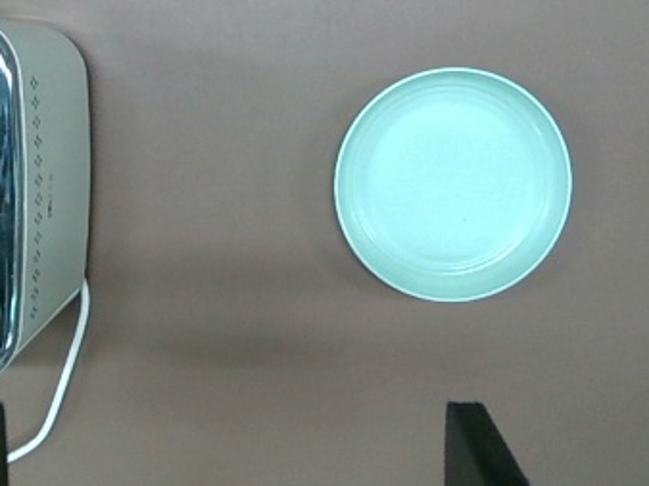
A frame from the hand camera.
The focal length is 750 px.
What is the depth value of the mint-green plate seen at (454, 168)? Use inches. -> About 25.1 inches.
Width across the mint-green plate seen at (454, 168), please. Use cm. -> Roughly 20.0 centimeters.
